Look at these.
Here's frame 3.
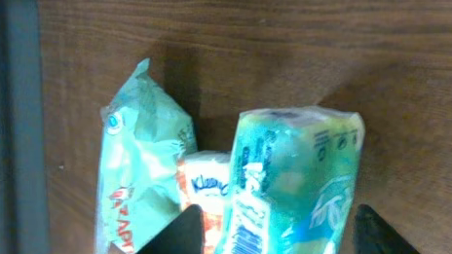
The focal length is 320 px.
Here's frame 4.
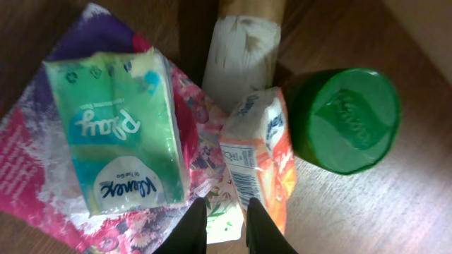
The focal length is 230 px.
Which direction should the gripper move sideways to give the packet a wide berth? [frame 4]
right
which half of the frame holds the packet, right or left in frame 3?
right
